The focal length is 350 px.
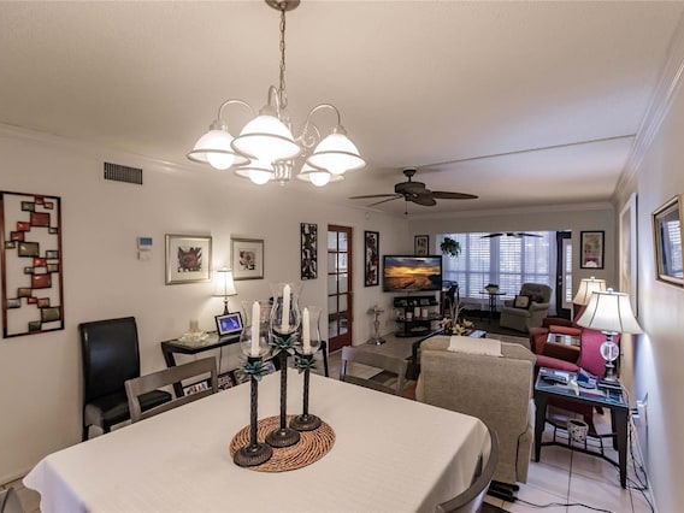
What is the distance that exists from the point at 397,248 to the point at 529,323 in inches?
115

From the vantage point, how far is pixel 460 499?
859 millimetres

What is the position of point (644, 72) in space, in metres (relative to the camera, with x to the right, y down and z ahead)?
(1.45, -0.88, 1.61)

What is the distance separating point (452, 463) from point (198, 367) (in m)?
1.42

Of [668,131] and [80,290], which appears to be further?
[80,290]

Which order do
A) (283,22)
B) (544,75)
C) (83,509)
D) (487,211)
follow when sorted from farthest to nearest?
(487,211)
(544,75)
(283,22)
(83,509)

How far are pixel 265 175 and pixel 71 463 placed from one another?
137cm

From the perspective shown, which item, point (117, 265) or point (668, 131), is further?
point (117, 265)

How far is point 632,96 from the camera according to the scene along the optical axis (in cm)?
187

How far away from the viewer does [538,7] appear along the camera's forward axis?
3.94 ft

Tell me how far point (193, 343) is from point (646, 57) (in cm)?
358

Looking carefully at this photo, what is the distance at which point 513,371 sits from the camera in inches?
82.2

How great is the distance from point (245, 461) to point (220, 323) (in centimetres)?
243

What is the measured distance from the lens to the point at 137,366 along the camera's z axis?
2934 mm

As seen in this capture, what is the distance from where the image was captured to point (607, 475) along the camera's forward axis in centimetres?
233

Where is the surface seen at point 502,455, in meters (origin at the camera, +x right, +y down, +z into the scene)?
(1.03, 1.27, 2.18)

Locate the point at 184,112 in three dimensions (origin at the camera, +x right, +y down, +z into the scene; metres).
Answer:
(-0.96, -0.88, 2.17)

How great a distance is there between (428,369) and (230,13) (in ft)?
7.18

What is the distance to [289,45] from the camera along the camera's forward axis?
1.46 m

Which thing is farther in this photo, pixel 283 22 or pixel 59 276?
pixel 59 276

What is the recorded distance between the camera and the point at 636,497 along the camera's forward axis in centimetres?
211

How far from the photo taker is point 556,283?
7.76 metres

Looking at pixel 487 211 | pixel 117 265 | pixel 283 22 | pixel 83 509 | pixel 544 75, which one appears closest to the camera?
pixel 83 509
